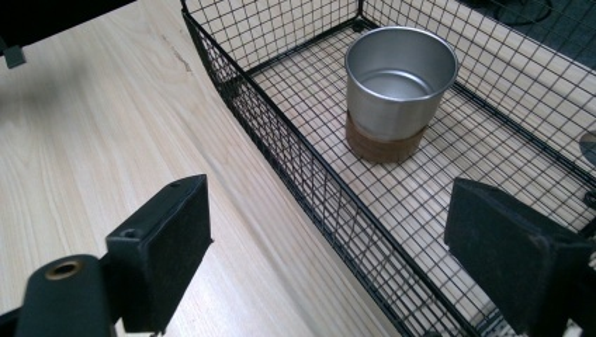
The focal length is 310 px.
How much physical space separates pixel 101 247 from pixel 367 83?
10.56 inches

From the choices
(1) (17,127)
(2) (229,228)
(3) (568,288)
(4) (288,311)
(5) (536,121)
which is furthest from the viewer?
(1) (17,127)

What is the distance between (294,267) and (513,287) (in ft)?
0.607

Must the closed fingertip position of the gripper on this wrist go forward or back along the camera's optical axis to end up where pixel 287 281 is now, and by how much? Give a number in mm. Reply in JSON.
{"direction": "forward", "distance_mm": 123}

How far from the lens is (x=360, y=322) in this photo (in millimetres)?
217

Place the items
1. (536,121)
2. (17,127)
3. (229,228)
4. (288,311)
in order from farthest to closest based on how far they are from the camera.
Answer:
1. (17,127)
2. (536,121)
3. (229,228)
4. (288,311)

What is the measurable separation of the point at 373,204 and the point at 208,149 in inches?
6.61

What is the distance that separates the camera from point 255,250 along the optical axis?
0.819ft

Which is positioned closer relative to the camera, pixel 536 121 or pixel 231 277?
pixel 231 277

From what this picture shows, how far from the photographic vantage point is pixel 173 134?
32.1 cm

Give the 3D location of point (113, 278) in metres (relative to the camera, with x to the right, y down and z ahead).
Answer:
(-0.038, 0.023, 0.063)

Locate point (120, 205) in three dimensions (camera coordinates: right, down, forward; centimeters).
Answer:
(-16.4, 3.5, 28.2)

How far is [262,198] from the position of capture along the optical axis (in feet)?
0.897

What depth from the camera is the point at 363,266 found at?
0.763 feet

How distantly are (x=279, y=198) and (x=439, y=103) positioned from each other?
5.87 inches

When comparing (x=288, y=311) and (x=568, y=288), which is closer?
(x=568, y=288)

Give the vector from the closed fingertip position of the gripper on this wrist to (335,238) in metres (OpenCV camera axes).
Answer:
(0.021, 0.049, 0.130)

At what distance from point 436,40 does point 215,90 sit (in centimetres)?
23.2

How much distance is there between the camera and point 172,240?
7.2cm

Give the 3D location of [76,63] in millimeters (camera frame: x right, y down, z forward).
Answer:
(-288, -136, 395)

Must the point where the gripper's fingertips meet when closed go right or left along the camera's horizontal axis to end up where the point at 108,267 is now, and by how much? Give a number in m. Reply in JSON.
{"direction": "left", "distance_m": 0.048}

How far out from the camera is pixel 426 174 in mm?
270

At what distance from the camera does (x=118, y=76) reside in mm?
376

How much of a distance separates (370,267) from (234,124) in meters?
0.194

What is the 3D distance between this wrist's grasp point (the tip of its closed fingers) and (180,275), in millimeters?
56

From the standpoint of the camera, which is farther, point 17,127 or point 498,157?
point 17,127

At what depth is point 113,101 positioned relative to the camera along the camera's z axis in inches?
13.92
